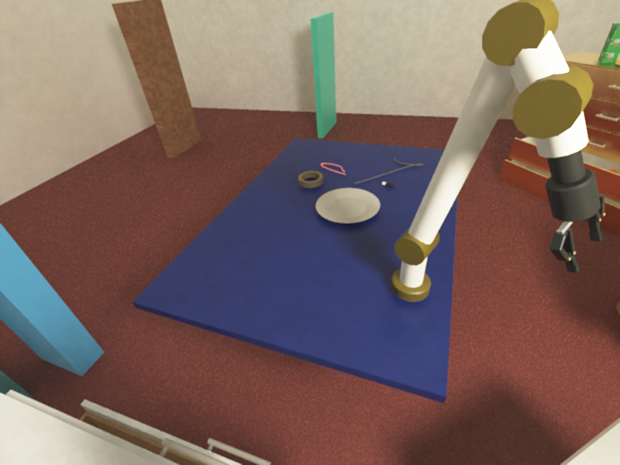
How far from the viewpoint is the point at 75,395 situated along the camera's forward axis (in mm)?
1362

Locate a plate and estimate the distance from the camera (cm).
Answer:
[347,205], 121.6 cm

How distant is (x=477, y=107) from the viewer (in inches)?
20.71

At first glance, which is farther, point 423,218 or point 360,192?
point 360,192

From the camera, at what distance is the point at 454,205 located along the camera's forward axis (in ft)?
3.844

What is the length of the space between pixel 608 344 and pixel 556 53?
4.863ft

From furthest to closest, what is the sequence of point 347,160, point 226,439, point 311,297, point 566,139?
point 347,160, point 226,439, point 311,297, point 566,139

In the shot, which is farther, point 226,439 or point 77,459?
point 226,439

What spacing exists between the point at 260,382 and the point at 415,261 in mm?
913

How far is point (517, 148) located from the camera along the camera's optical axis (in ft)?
7.495

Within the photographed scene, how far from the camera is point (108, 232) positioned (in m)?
2.291

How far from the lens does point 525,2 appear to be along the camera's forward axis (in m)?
0.417

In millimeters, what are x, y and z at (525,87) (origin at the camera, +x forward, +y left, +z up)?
(451, -295, 198)

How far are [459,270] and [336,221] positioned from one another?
97.8 cm

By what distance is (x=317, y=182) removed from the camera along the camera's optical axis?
4.399ft

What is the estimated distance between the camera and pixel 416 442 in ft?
3.725

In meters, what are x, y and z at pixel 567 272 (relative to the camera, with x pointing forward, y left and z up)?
(1.688, -1.322, -0.205)

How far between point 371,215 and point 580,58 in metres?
1.934
